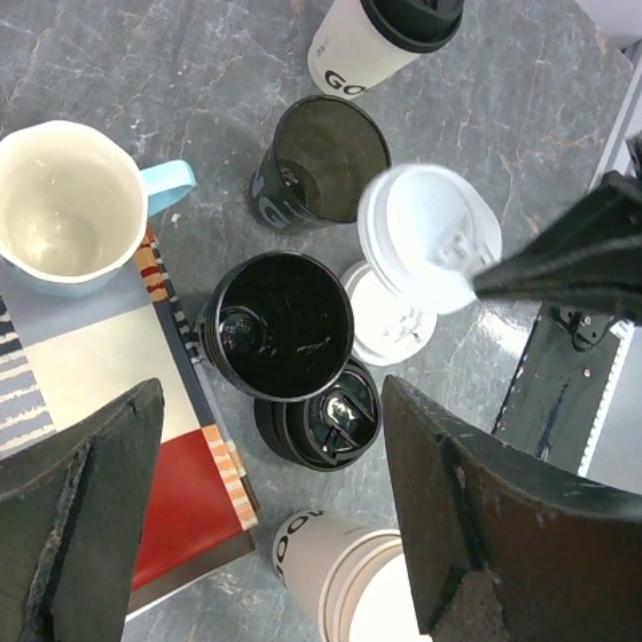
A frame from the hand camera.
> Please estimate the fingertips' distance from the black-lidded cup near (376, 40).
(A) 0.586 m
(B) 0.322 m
B
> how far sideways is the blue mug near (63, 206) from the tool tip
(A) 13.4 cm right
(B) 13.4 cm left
B
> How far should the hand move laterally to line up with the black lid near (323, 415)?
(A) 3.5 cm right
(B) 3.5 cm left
A
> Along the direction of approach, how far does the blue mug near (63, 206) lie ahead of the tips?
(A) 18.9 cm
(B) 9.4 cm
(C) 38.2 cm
A
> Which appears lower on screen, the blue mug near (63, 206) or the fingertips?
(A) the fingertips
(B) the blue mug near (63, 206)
A
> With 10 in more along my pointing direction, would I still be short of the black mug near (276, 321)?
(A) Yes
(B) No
B
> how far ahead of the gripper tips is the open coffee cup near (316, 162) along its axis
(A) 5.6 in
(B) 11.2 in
B
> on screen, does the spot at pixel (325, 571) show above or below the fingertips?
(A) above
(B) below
B
